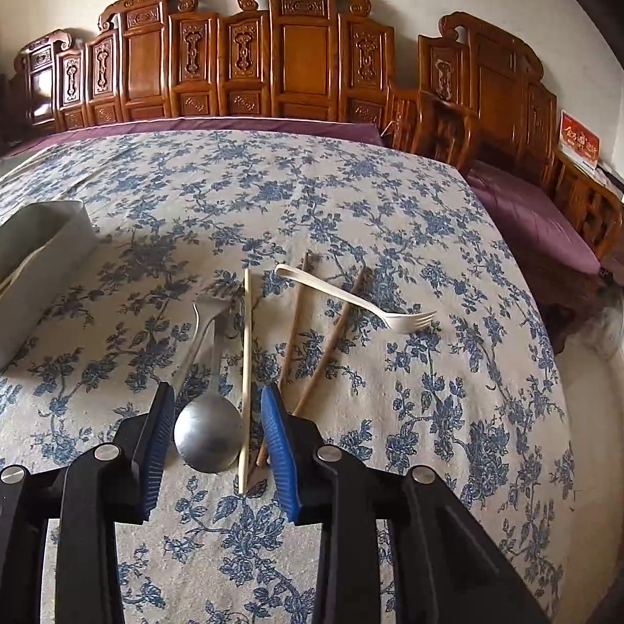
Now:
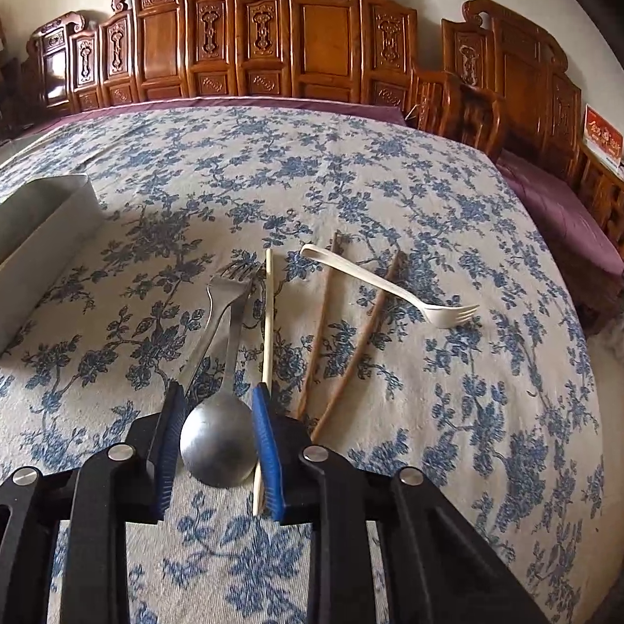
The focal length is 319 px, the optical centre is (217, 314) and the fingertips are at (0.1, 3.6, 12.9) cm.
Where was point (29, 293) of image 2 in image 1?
[30, 311]
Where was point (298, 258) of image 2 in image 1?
[272, 276]
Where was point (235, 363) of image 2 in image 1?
[219, 368]
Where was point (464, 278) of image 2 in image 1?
[425, 289]
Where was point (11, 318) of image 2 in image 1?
[16, 333]
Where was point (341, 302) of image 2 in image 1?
[311, 314]
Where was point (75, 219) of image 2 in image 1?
[73, 243]
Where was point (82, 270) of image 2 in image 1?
[80, 289]
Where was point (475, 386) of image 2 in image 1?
[434, 382]
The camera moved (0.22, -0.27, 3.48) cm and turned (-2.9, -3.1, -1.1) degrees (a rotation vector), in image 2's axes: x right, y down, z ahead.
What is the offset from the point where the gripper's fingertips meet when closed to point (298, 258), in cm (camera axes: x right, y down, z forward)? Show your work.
In image 1: (272, 276)
Lens distortion: small
With the camera's turn undone = (272, 276) rotated by (2.9, 3.1, 1.1) degrees = (291, 260)
Parallax in x = 291 - 298 = -7 px, too small to triangulate
Depth by eye: about 25.1 cm
Right of the camera: about 6.6 cm
Down from the camera: about -4.6 cm
Offset = (right, down, depth) - fingertips = (6.6, -4.6, 25.1) - (0.1, 3.6, 12.9) = (6.5, -8.2, 12.2) cm
If I closed now, would that point be between the fingertips? no
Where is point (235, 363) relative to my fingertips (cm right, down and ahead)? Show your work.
In image 1: (219, 368)
Lens distortion: small
With the camera's turn undone = (219, 368) rotated by (2.9, 3.1, 1.1) degrees = (235, 352)
Parallax in y = 352 - 363 = -11 px
Pixels from centre = 352 - 314 = 38 px
Depth = (focal length * move down - pixels from centre * move ahead) / parallax = (319 * (-0.27) - 38 * 3.48) / (-11) = (-86.13 - 132.24) / (-11) = -218.37 / (-11) = 19.9 cm
Right of the camera = (x - centre x) * depth / focal length = (235 - 217) * 19.9 / 319 = 1.1 cm
Down from the camera = (y - centre y) * depth / focal length = (363 - 314) * 19.9 / 319 = 3.1 cm
Offset = (right, down, depth) - fingertips = (1.1, 3.1, 19.9) - (0.1, 3.6, 12.9) = (1.0, -0.5, 7.0) cm
If I closed now, would that point be between the fingertips? no
